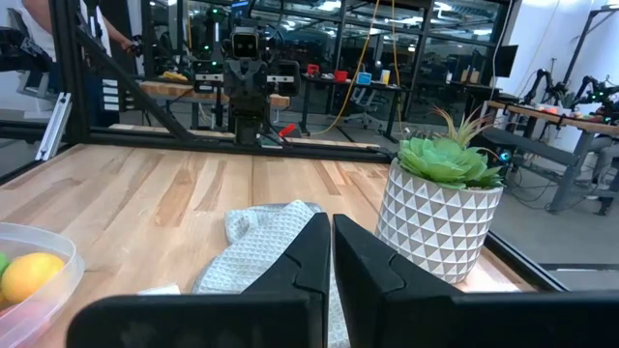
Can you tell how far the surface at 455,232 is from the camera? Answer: Depth: 35.7 centimetres.
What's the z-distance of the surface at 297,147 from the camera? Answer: That's 81.5 centimetres.
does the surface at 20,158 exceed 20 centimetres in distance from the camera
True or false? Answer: true
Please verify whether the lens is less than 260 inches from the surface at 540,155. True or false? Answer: true
